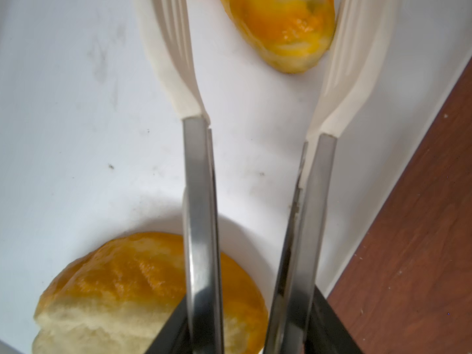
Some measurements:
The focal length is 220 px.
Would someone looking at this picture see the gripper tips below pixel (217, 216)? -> Yes.
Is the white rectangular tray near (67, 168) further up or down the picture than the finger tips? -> Up.
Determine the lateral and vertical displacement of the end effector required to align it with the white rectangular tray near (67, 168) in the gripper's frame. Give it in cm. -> 12.8 centimeters to the left / 2.2 centimeters up.
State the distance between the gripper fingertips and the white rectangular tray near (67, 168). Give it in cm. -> 14.7 centimeters.
